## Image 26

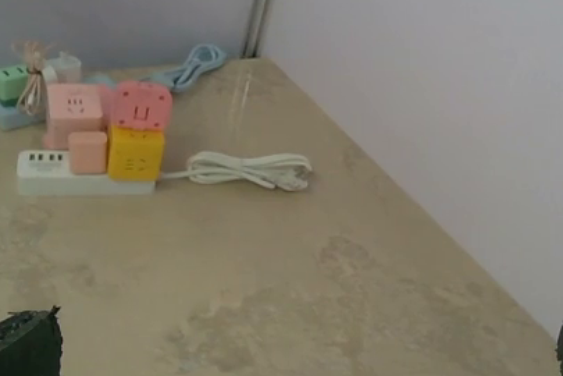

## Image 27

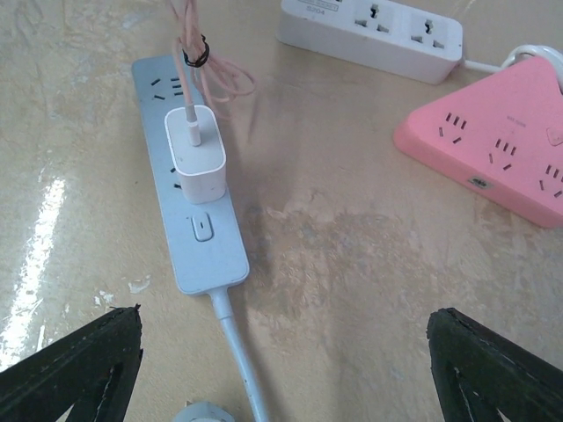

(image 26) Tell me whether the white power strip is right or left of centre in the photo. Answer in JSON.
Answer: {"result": "left"}
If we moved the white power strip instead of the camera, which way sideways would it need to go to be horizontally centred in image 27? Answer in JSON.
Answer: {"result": "left"}
